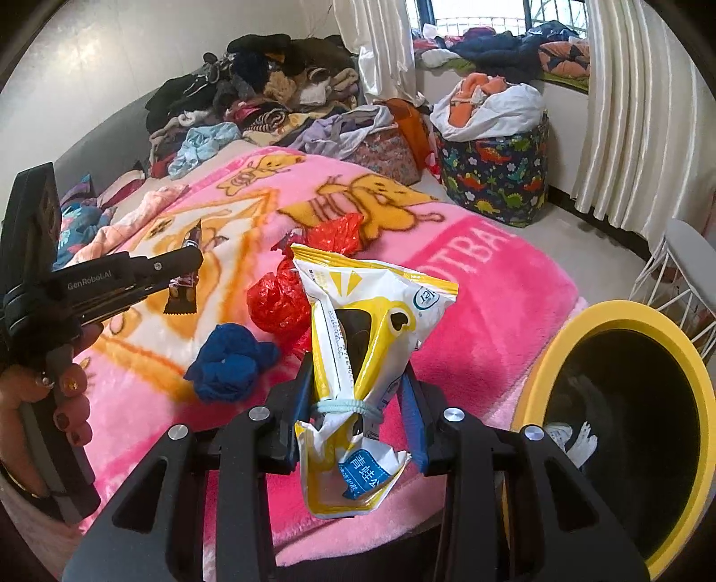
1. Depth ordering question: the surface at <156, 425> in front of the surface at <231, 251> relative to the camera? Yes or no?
yes
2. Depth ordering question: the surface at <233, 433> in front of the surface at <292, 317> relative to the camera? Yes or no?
yes
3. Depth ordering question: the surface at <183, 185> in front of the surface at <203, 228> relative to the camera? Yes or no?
no
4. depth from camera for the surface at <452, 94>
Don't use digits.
eighty-eight centimetres
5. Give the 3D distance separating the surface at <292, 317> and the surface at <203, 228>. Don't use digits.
thirty-two centimetres
